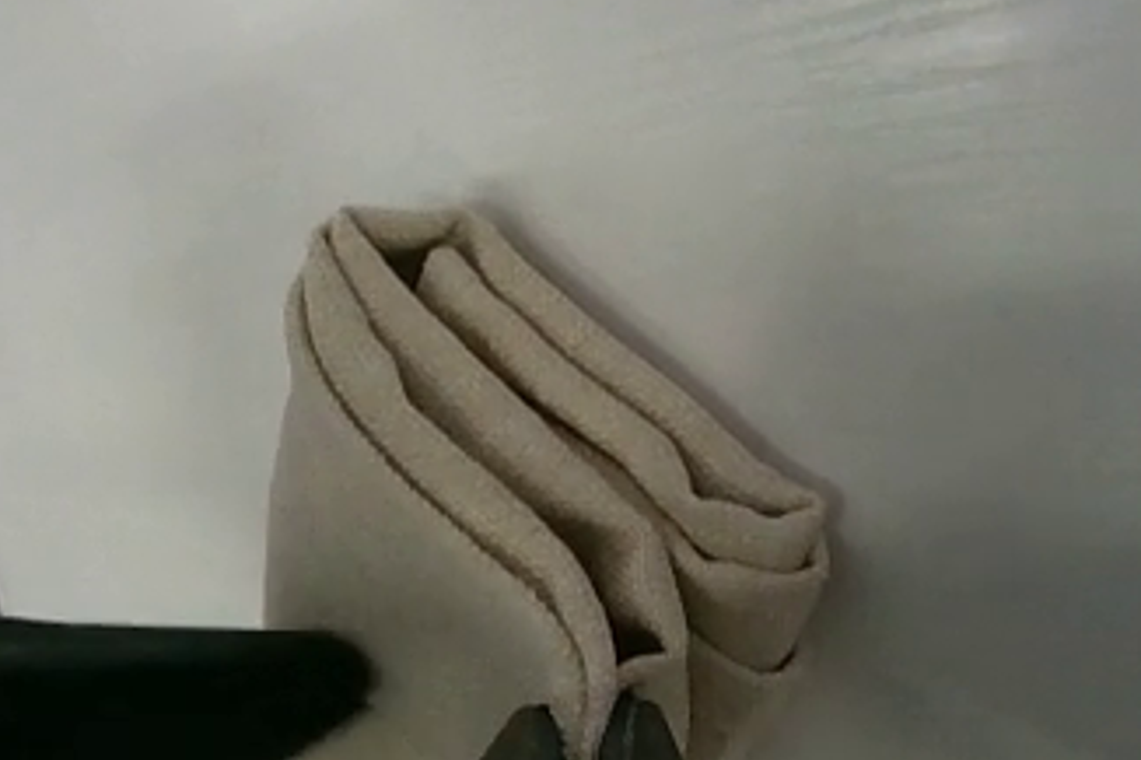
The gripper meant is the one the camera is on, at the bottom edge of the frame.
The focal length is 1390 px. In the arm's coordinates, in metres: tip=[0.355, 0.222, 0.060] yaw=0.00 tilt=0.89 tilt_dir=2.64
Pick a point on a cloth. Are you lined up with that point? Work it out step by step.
Cloth: at (512, 509)
Where the gripper would land if it went straight down: (694, 680)
Offset right in the picture ≈ -0.020 m
Offset up in the picture ≈ 0.017 m
Picture right, in the arm's axes = (cos(yaw), sin(yaw)) = (cos(0.00), sin(0.00)) = (1.000, 0.000)
Picture up, in the arm's axes = (-sin(yaw), cos(yaw)) = (0.000, 1.000)
Move = offset right · picture right + offset up · picture up = -0.020 · (1.000, 0.000) + 0.017 · (0.000, 1.000) = (-0.020, 0.017) m
Goal = tip + move = (0.355, 0.222) + (-0.020, 0.017) = (0.335, 0.239) m
Distance to move = √((-0.020)² + 0.017²) = 0.026 m
Lined up (within 0.02 m)? 0.026 ≥ 0.02, so no
